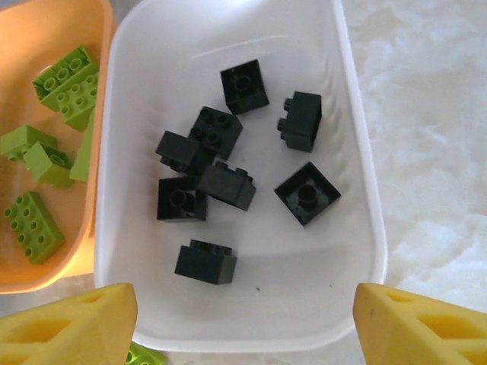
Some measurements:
Q: How far away from the viewer does the lime-green brick seen at column 39, row 236 sit, in cm? Round it.
A: approximately 25 centimeters
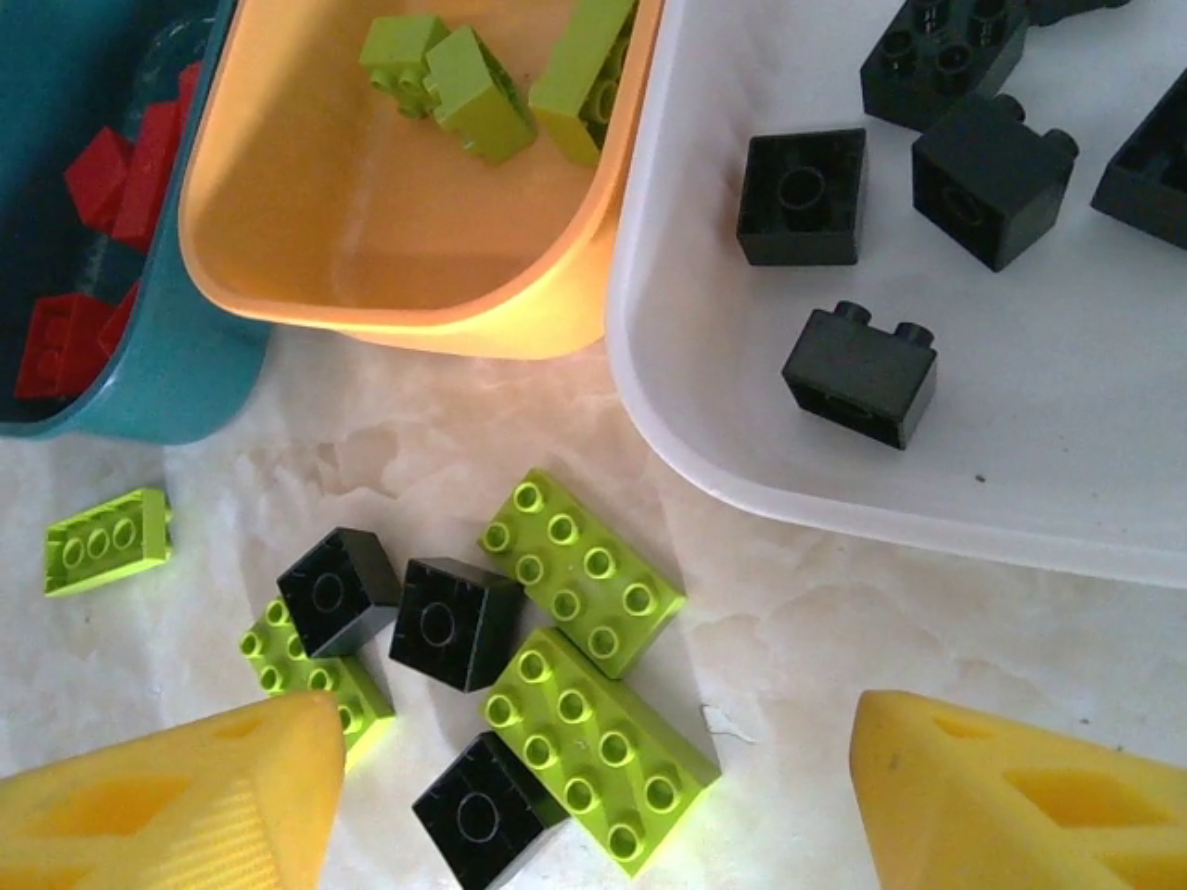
Q: How far away from the viewer does the lime-green studded lego seen at column 590, row 740 sit, in cm? Round it.
A: approximately 20 centimeters
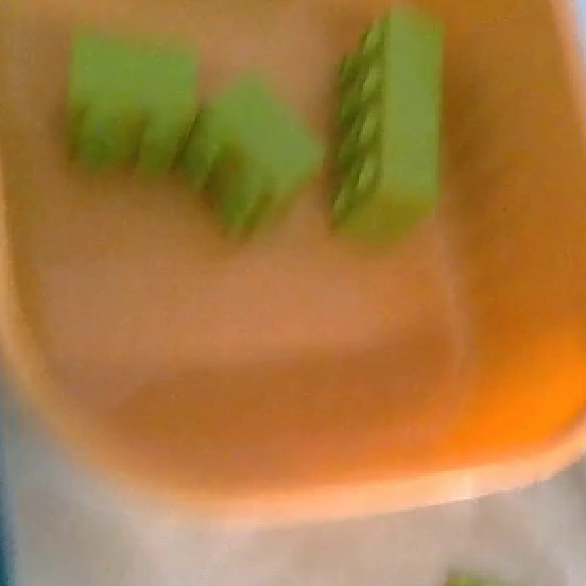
Q: How far away from the viewer does the orange tray seen at column 298, row 372 sit, in cm? Round it.
A: approximately 25 centimeters
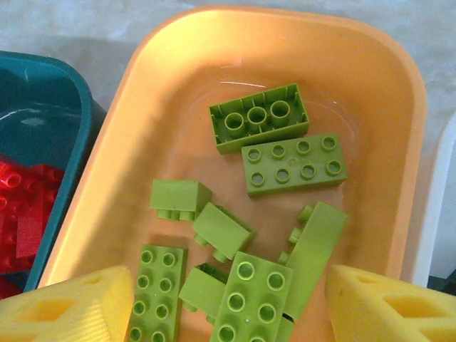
Q: How far away from the viewer does the lime-green brick seen at column 301, row 163 sit, in cm? Round it.
A: approximately 18 centimeters
